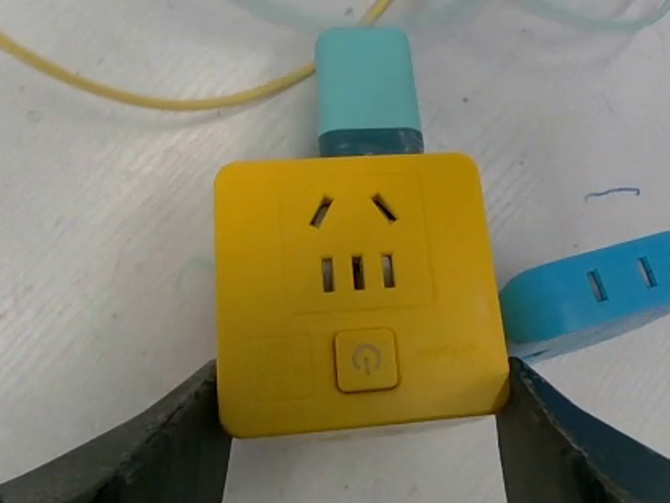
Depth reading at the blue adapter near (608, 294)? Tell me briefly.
The blue adapter near (608, 294) is at a depth of 13.3 cm.
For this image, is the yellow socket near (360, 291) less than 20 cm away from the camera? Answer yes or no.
Yes
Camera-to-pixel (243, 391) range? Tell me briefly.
Relative to the camera, pixel (243, 391) sits at a depth of 12.4 cm.
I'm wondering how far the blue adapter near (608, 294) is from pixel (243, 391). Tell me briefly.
The Euclidean distance from pixel (243, 391) to the blue adapter near (608, 294) measures 8.1 cm.
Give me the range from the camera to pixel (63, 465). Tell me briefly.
In camera coordinates, pixel (63, 465) has a depth of 9.1 cm.
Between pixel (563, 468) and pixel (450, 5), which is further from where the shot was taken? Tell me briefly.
Measured from the camera, the farther of pixel (450, 5) and pixel (563, 468) is pixel (450, 5).
